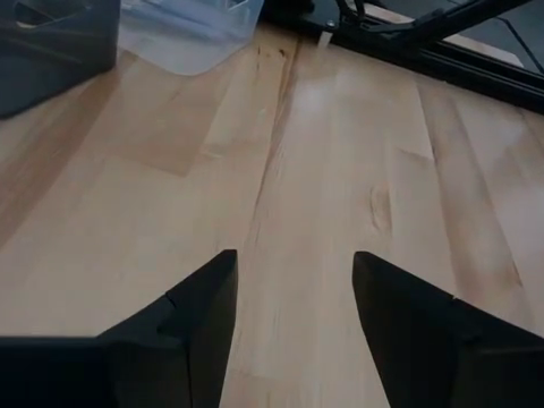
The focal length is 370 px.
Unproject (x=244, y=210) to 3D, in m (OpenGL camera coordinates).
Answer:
(-0.017, -0.004, -0.222)

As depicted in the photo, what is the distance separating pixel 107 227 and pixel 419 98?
0.332 metres

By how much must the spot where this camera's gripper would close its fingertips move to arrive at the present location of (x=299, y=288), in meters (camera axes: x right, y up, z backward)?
(0.006, -0.025, -0.087)

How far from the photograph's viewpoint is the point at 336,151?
0.936 ft

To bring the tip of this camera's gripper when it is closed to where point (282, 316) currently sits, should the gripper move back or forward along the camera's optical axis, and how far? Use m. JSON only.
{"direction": "forward", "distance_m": 0.073}

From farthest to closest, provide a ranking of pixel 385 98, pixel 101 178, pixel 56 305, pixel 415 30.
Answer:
pixel 415 30
pixel 385 98
pixel 101 178
pixel 56 305

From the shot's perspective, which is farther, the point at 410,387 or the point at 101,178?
the point at 101,178

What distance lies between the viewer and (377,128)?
32.2 cm

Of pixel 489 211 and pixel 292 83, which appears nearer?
pixel 489 211

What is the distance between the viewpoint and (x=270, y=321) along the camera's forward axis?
180 mm

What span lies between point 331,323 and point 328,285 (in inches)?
0.88

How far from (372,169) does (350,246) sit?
8.2 centimetres

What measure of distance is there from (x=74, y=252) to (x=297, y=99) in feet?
0.722

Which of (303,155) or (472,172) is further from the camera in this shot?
(472,172)

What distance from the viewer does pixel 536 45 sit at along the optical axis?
280.0 cm

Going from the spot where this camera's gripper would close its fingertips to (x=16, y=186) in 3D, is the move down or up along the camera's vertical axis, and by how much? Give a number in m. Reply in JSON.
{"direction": "up", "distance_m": 0.029}

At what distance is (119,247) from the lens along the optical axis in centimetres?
18.5

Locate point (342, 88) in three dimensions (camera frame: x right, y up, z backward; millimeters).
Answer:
(68, 111, -355)

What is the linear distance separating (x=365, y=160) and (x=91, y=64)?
215 mm

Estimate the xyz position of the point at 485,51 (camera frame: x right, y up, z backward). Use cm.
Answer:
(30.0, 21.4, -51.5)

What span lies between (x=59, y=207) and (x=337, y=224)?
6.29 inches

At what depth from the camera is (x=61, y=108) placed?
24.1cm

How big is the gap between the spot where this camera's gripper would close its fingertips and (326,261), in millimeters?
107

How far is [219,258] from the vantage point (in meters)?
0.097

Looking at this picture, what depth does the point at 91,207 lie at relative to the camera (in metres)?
0.196

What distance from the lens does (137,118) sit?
0.253m

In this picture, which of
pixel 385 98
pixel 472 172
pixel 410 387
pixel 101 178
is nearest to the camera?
pixel 410 387
